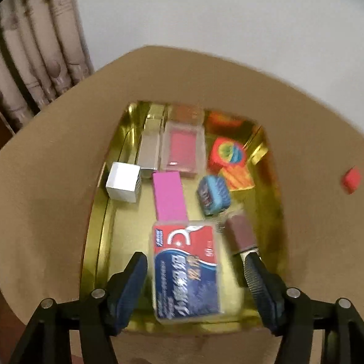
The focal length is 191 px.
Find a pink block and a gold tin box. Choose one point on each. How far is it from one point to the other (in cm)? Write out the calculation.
Pink block: at (168, 196), depth ≈ 18.2 cm
Gold tin box: at (105, 225), depth ≈ 17.1 cm
Offset across the image ≈ 6.9 cm
Depth offset = 18.2 - 17.1 = 1.1 cm
Straight-line distance = √(offset across the image² + depth offset²) = √(6.9² + 1.1²) = 7.0 cm
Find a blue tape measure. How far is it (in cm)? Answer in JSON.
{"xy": [213, 195], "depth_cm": 17.9}
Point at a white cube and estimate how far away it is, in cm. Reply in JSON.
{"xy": [123, 181], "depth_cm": 16.4}
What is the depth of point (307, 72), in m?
0.341
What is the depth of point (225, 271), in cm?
18.0
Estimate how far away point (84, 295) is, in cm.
12.1
